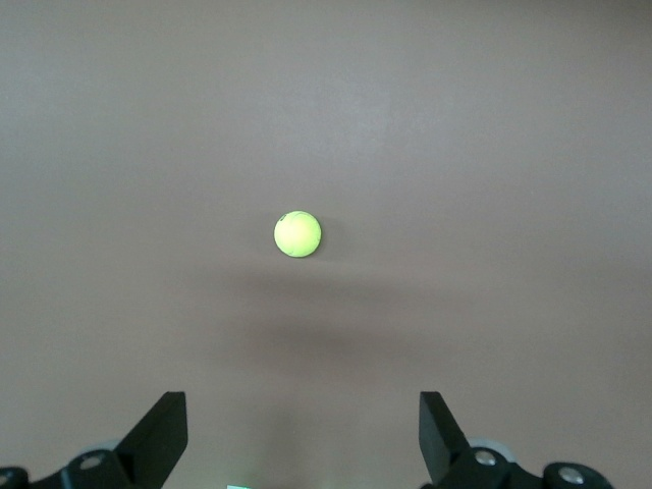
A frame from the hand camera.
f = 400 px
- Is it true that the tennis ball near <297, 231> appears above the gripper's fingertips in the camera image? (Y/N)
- Y.
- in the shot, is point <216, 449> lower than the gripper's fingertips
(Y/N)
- Y.
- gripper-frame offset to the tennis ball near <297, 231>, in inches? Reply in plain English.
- The TCP reaches the tennis ball near <297, 231> after a tool-frame translation of 1.3 in left, 2.1 in up and 15.1 in forward.
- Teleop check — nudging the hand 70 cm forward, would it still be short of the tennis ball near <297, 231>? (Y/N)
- N.
